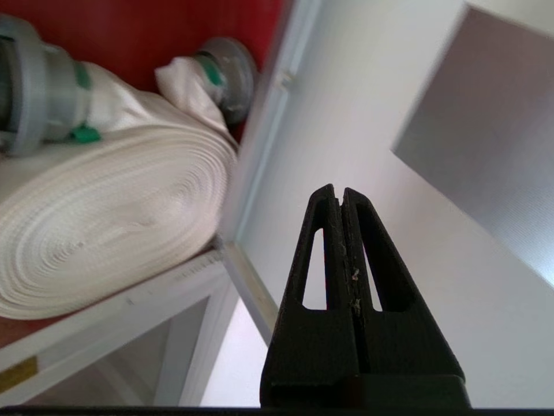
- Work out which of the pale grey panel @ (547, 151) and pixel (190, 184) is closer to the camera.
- The pale grey panel @ (547, 151).
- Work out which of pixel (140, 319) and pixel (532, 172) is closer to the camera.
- Pixel (532, 172).
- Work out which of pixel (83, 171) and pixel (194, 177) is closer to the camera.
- Pixel (83, 171).
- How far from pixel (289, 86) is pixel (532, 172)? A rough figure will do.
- 25 centimeters.
